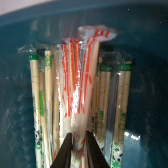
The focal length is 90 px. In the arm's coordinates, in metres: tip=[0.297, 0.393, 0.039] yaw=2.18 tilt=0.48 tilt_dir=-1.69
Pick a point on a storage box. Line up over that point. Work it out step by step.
Storage box: pixel (1, 58)
Going straight down, the gripper lands at: (82, 137)
Error right in the image ≈ -0.067 m
Error up in the image ≈ 0.072 m
Image right, in the arm's axes = (cos(yaw), sin(yaw)) = (cos(2.18), sin(2.18)) = (-0.572, 0.820)
Image up, in the arm's axes = (-sin(yaw), cos(yaw)) = (-0.820, -0.572)
Move = error right × image right + error up × image up = -0.067 × (-0.572, 0.820) + 0.072 × (-0.820, -0.572) = (-0.021, -0.096) m
Goal = tip + move = (0.297, 0.393) + (-0.021, -0.096) = (0.276, 0.297) m
Length of the move = √((-0.021)² + (-0.096)²) = 0.098 m
Already lined up (within 0.02 m)? 0.098 ≥ 0.02, so no
